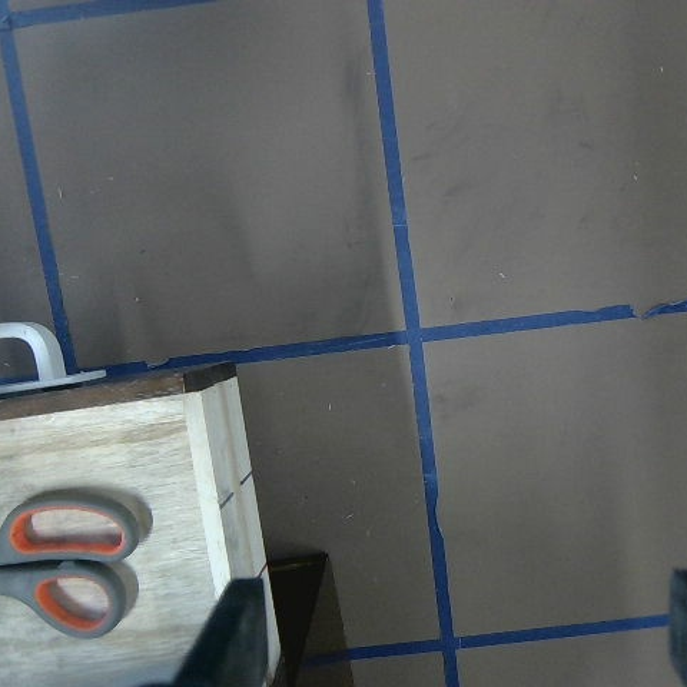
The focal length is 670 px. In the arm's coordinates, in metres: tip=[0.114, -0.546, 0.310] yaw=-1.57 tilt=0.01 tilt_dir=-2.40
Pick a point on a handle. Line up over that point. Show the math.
Handle: pixel (17, 543)
Spot straight below the gripper: (432, 379)
Error right in the picture ~ -0.228 m
Error up in the picture ~ -0.066 m
Picture right, in the arm's axes = (cos(yaw), sin(yaw)) = (cos(-1.57), sin(-1.57)) = (0.001, -1.000)
Picture up, in the arm's axes = (-sin(yaw), cos(yaw)) = (1.000, 0.001)
Move = error right * picture right + error up * picture up = -0.228 * (0.001, -1.000) + (-0.066) * (1.000, 0.001) = (-0.066, 0.228) m
Target = tip + move = (0.114, -0.546) + (-0.066, 0.228) = (0.048, -0.318) m
Length of the move = sqrt((-0.066)**2 + 0.228**2) = 0.237 m
Lined up already (within 0.02 m)? 0.237 >= 0.02, so no
